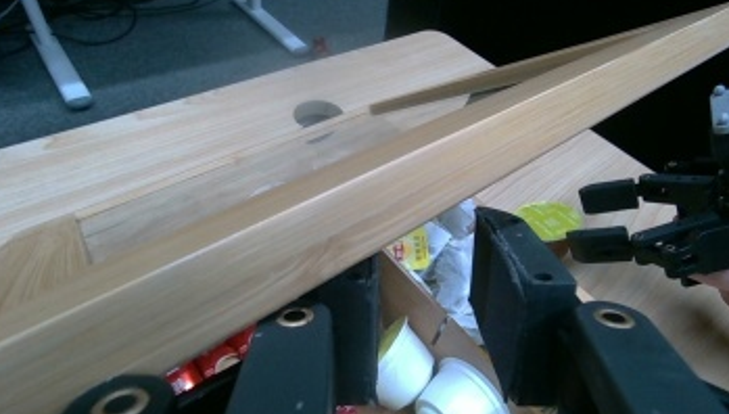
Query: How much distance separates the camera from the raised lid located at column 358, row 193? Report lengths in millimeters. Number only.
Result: 76
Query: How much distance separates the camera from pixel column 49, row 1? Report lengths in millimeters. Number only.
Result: 1856
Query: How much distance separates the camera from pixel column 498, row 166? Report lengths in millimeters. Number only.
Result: 92
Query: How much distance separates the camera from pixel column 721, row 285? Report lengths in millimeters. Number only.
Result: 271
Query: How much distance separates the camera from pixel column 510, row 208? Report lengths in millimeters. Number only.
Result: 399
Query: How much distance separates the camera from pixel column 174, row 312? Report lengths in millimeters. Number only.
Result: 64
